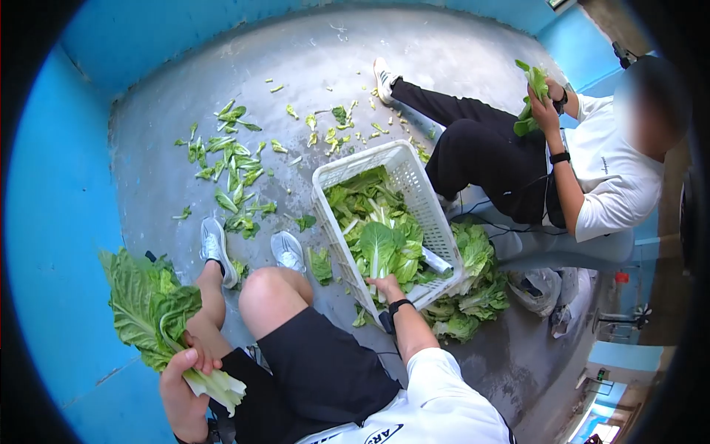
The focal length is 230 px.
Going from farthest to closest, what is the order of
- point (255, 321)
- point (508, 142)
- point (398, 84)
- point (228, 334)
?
point (398, 84), point (228, 334), point (508, 142), point (255, 321)

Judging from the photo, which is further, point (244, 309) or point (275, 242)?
point (275, 242)

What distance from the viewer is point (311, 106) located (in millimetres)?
965

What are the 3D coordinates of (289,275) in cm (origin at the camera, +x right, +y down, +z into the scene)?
(-13.0, 10.8, 45.5)

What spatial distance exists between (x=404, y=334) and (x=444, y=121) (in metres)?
0.876

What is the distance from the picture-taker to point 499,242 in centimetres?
119.6

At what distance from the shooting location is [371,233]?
2.656 ft

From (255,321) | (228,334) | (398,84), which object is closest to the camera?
(255,321)

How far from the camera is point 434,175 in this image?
843 millimetres

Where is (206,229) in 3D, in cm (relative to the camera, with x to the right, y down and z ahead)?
(-55.8, 2.5, 74.2)

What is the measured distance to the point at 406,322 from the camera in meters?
0.468

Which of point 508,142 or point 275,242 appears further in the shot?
point 275,242

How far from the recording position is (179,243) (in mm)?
755

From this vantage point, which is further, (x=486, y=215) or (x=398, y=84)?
(x=398, y=84)

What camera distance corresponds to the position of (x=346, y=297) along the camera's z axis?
90.2cm

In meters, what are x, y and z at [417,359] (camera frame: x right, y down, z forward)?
(0.115, 0.239, 0.338)

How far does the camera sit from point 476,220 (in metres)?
0.848

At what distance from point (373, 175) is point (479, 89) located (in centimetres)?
117.8

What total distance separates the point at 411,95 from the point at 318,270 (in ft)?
2.895

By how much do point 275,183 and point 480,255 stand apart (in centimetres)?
83.9

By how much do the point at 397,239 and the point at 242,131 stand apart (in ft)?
2.674

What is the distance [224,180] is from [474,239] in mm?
1029

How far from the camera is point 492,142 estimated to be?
56.6 cm
